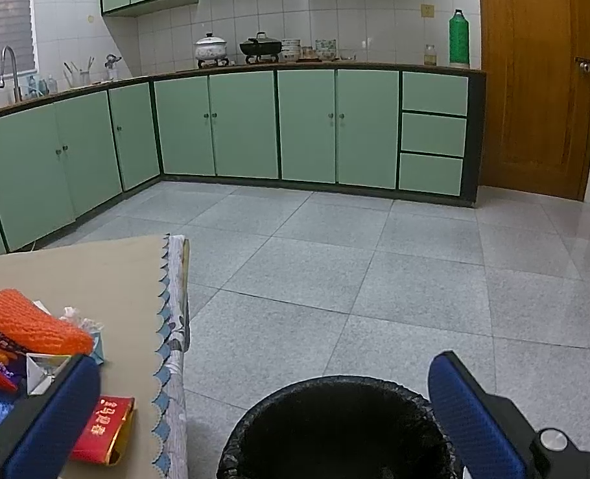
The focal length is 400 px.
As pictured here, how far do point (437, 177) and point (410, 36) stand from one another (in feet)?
3.235

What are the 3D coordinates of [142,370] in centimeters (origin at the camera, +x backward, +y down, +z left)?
(-37.4, 13.6, 15.7)

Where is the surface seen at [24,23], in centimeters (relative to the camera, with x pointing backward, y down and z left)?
(-184.8, -143.7, 172.7)

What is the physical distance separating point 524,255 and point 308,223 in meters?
1.066

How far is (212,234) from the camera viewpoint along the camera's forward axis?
190.0 cm

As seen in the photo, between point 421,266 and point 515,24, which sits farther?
point 515,24

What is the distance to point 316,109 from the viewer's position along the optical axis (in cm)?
219.5

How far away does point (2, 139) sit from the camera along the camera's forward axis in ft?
4.885

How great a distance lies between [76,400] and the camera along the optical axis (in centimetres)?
8.7

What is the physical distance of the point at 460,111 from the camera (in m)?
1.913

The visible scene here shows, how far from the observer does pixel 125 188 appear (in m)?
2.405

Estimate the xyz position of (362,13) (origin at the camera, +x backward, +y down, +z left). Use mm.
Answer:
(-2306, -1494, -472)

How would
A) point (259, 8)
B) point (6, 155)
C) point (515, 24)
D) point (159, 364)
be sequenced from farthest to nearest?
point (259, 8) → point (515, 24) → point (6, 155) → point (159, 364)

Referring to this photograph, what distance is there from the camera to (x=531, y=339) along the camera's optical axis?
1100mm

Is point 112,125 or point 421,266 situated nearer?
point 421,266

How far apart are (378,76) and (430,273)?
113.0 cm

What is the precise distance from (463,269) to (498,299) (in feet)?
0.769

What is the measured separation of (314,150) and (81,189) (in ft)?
4.548

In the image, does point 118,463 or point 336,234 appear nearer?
point 118,463

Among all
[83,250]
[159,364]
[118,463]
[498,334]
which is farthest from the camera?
[498,334]

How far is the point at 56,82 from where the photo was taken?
221.2 cm

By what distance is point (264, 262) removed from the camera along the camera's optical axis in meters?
1.630

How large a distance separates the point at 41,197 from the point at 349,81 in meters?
1.780
